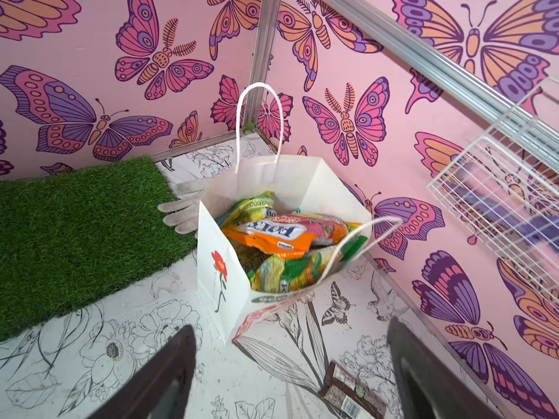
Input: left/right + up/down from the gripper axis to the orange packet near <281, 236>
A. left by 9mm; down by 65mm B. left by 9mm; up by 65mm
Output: A.
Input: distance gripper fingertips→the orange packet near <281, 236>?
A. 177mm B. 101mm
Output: A.
